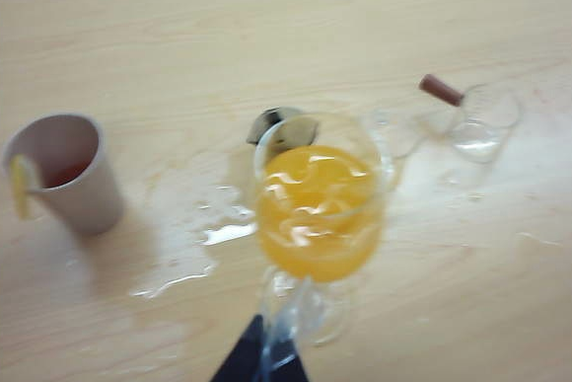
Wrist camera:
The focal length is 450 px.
**Before grasping the cup at (62, 145), should you move the gripper right? (yes/no)**
no

**How far forward, along the gripper's axis, is the cup at (62, 145) from the tips of the jaws?**
275 millimetres along the approach axis.

